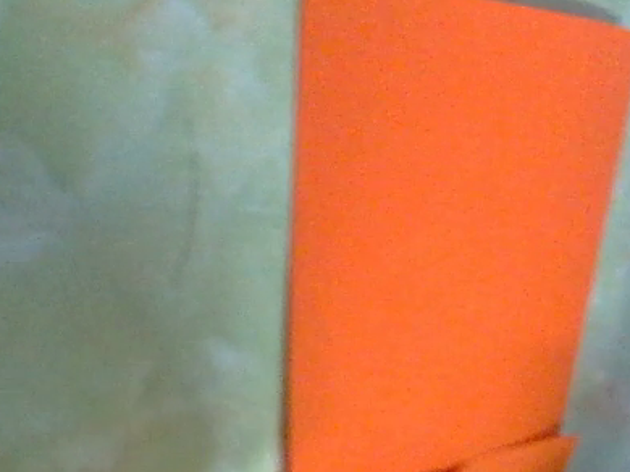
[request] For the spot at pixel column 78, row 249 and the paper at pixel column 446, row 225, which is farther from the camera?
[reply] the paper at pixel column 446, row 225
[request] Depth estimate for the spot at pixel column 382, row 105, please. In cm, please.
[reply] 10.7cm
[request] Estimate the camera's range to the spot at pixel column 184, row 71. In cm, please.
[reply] 8.3cm
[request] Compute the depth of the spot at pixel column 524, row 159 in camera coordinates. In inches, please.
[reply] 5.4in
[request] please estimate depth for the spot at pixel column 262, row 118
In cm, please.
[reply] 9.2cm
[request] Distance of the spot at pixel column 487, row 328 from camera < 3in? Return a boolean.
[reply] false
